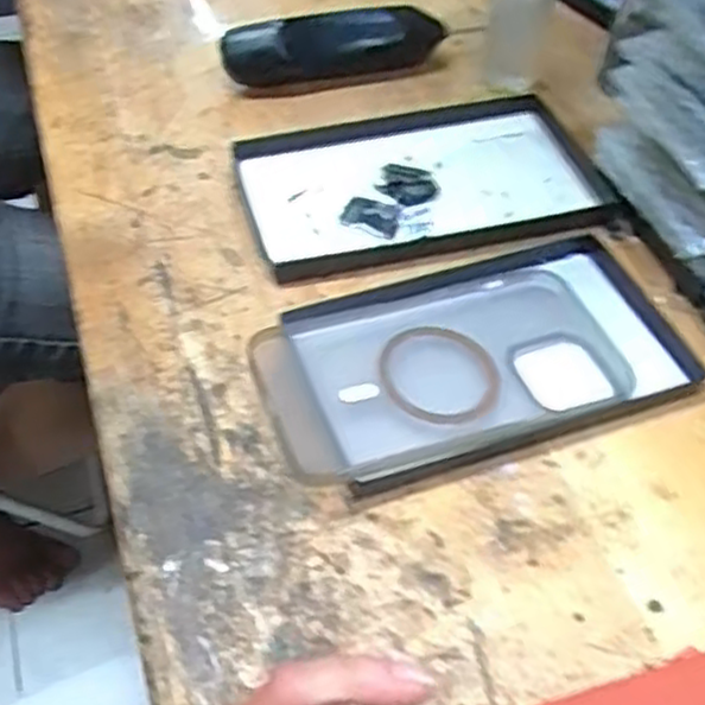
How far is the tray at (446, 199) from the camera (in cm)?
48.4
